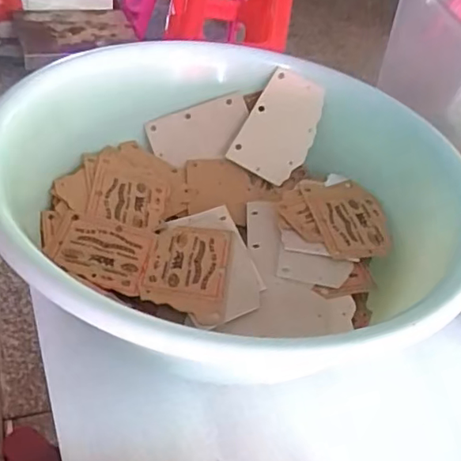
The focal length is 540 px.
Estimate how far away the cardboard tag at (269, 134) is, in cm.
43.1
